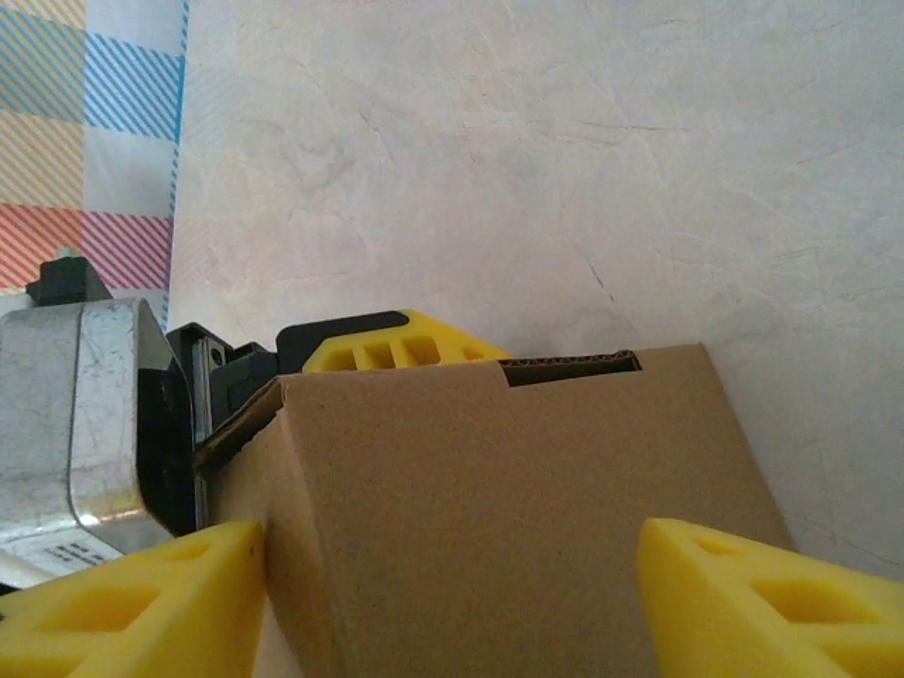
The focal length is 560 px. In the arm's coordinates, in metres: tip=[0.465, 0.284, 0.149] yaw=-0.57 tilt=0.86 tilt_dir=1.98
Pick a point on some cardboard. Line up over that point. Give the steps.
Cardboard: pixel (454, 512)
Going straight down, the gripper lands at: (454, 550)
Error right in the picture ≈ -0.007 m
Error up in the picture ≈ 0.002 m
Picture right, in the arm's axes = (cos(yaw), sin(yaw)) = (cos(-0.57), sin(-0.57)) = (0.842, -0.540)
Picture up, in the arm's axes = (-sin(yaw), cos(yaw)) = (0.540, 0.842)
Move = error right · picture right + error up · picture up = -0.007 · (0.842, -0.540) + 0.002 · (0.540, 0.842) = (-0.005, 0.005) m
New position = tip + move = (0.465, 0.284) + (-0.005, 0.005) = (0.460, 0.289) m
Distance to move = √((-0.005)² + 0.005²) = 0.007 m
Lined up before moving (within 0.02 m)? 0.007 < 0.02, so yes
